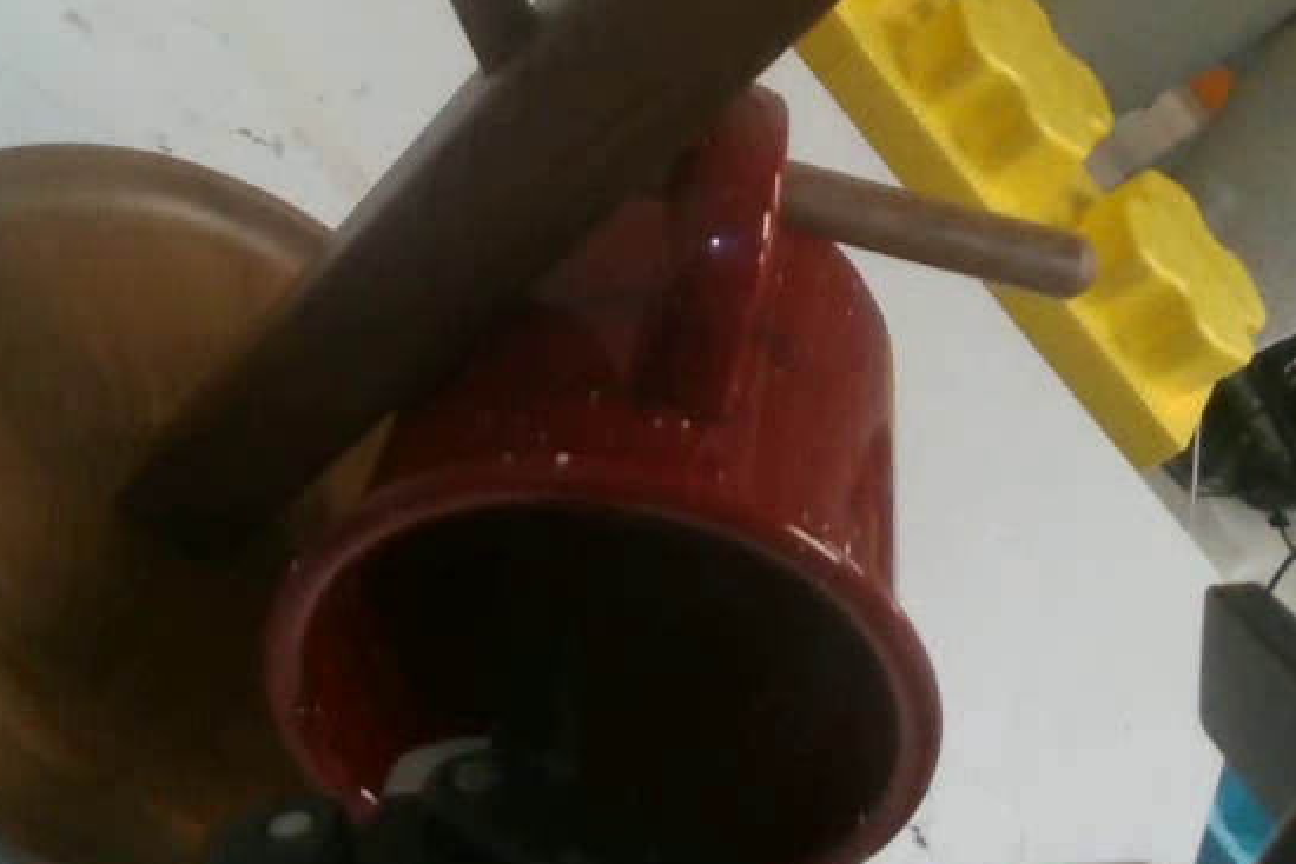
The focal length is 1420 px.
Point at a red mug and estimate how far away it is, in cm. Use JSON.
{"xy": [715, 380], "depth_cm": 18.3}
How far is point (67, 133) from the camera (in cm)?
30.7
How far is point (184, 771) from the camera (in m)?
0.24
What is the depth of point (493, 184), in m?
0.18
